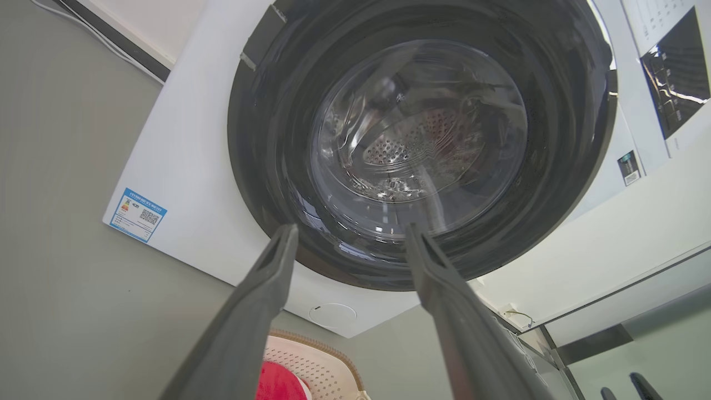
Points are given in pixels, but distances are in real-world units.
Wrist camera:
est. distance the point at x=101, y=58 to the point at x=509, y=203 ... 1.103 m
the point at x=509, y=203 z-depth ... 0.403 m
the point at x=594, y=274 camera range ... 1.147 m
